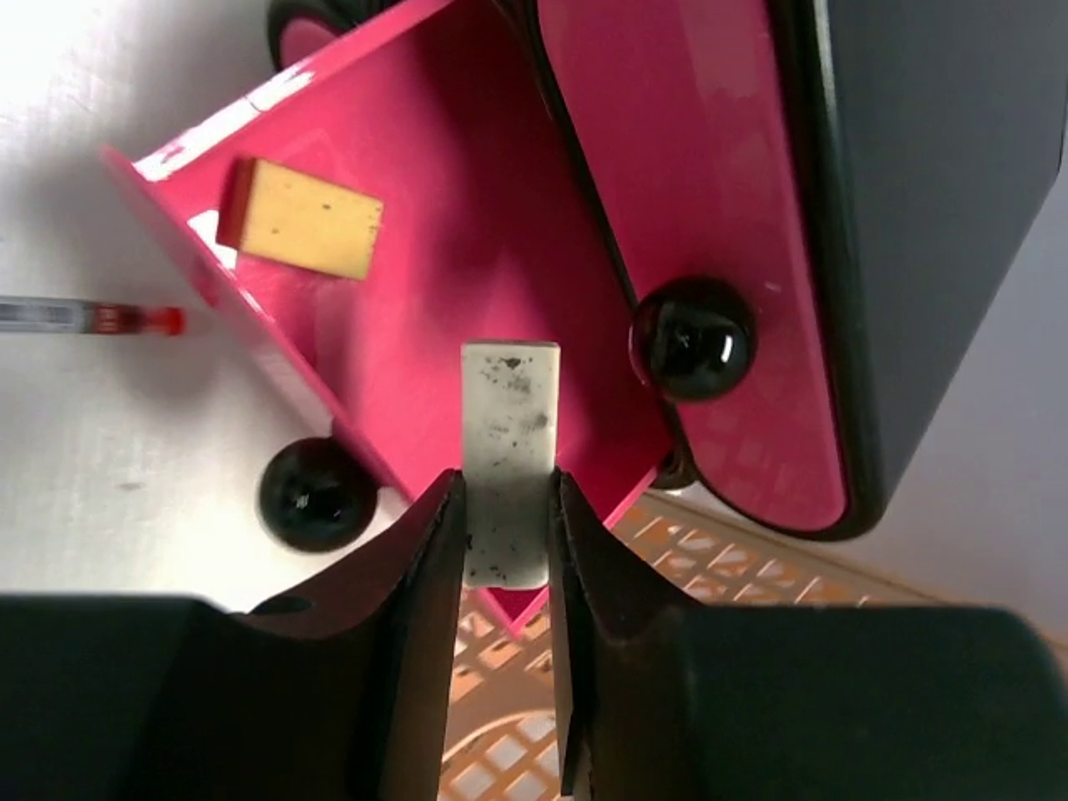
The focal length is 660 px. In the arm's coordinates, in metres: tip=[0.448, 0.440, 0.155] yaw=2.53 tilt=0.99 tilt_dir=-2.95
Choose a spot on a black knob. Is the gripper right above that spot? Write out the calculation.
Black knob: at (691, 329)
Where the gripper would land: (358, 430)
Error right in the picture ≈ 0.033 m
Error up in the picture ≈ 0.034 m
Picture right, in the arm's axes = (cos(yaw), sin(yaw)) = (cos(2.53), sin(2.53)) = (-0.819, 0.574)
Picture up, in the arm's axes = (-sin(yaw), cos(yaw)) = (-0.574, -0.819)
Move = error right × picture right + error up × picture up = 0.033 × (-0.819, 0.574) + 0.034 × (-0.574, -0.819) = (-0.047, -0.009) m
Target = tip + move = (0.448, 0.440) + (-0.047, -0.009) = (0.401, 0.431) m
Distance to move = √((-0.047)² + (-0.009)²) = 0.048 m
Lined up (within 0.02 m)? 0.048 ≥ 0.02, so no
